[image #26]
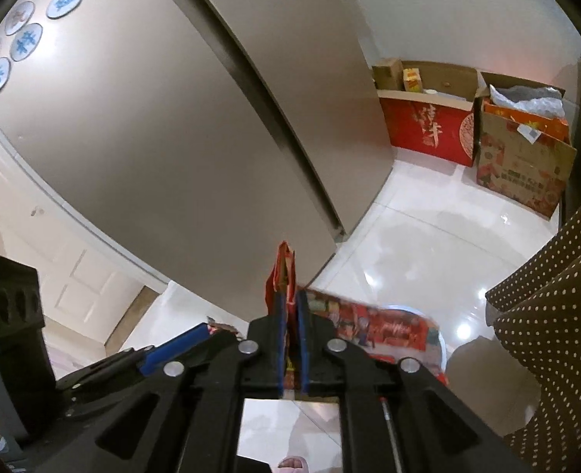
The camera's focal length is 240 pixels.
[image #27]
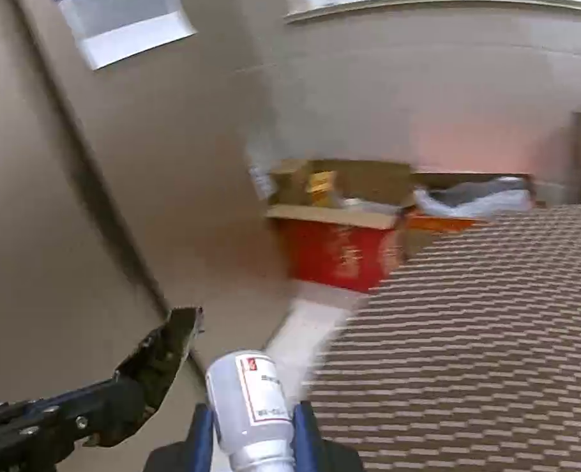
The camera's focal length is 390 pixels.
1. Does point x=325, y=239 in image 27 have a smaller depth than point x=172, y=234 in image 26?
no
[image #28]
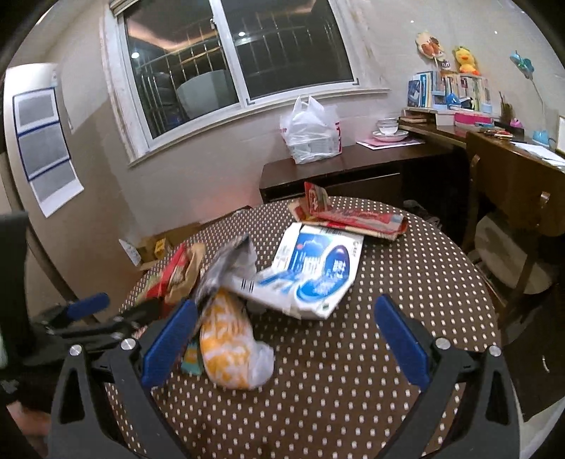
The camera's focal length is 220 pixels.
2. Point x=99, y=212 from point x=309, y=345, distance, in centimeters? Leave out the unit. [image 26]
44.6
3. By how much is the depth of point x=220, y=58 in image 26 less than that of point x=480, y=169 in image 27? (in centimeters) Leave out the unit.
71.2
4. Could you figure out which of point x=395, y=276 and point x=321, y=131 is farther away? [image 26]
point x=395, y=276
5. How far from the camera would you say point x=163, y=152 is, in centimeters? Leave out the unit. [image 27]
84.1
